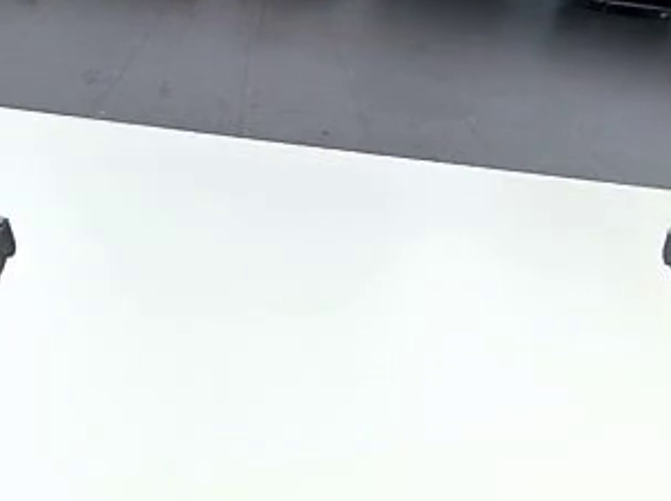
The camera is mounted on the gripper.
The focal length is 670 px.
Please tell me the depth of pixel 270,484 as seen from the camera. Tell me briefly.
Judging by eye, pixel 270,484 is 22.6 centimetres from the camera.
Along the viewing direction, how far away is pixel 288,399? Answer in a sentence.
In this image, the depth of pixel 288,399 is roughly 25.5 centimetres.
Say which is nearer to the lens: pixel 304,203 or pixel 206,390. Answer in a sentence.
Between pixel 206,390 and pixel 304,203, the nearer to the camera turns out to be pixel 206,390.
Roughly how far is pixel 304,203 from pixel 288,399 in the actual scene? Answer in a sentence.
The real-world distance between pixel 304,203 and pixel 288,399 is approximately 13.6 centimetres.
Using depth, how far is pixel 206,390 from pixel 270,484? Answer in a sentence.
Pixel 270,484 lies at a distance from pixel 206,390 of about 4.5 centimetres.
